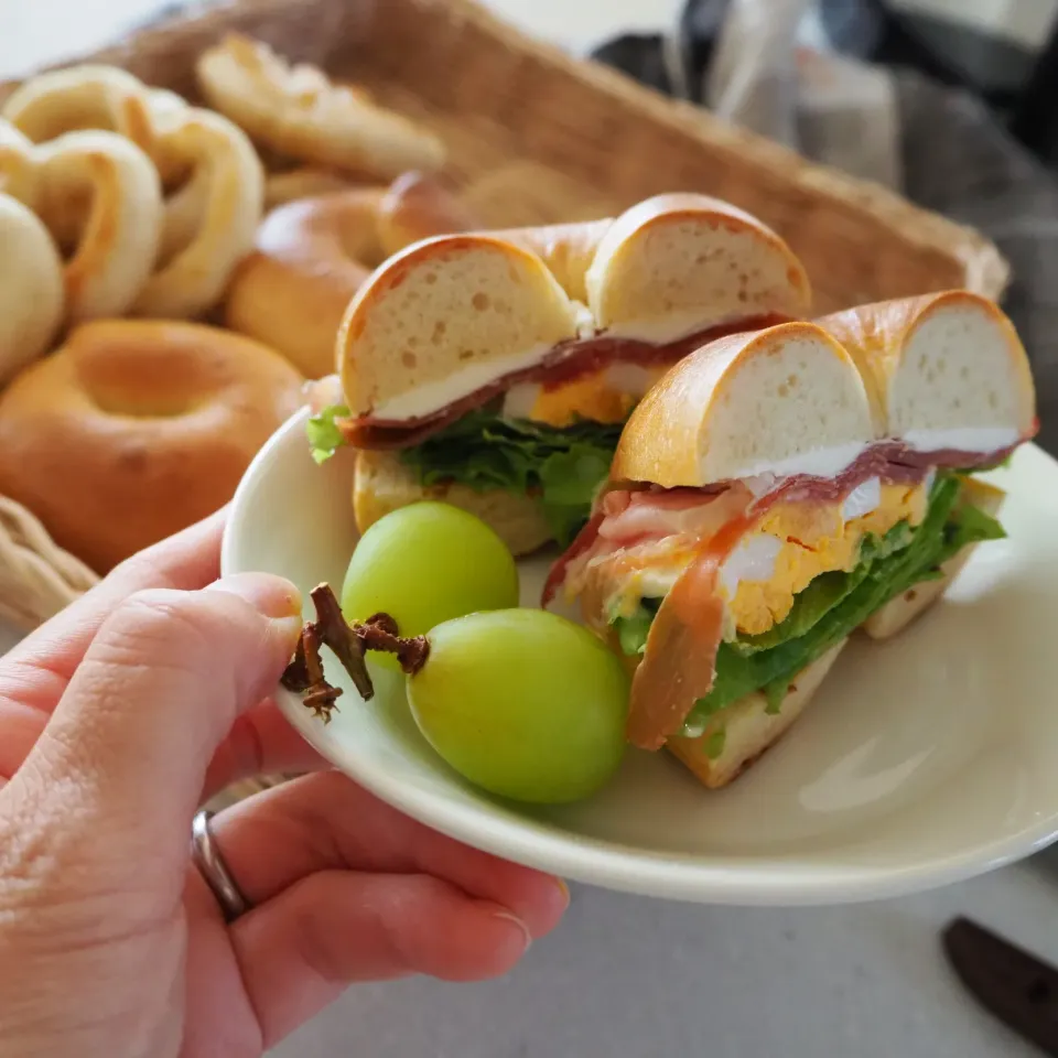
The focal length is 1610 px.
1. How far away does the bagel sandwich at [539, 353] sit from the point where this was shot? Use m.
0.334 m
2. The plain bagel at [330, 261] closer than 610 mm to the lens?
Yes
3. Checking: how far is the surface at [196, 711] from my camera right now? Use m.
0.275 m
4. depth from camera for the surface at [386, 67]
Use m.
0.634 m
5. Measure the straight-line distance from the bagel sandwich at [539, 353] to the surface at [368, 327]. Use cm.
3.7 cm
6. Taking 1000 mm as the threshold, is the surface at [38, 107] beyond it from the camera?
No
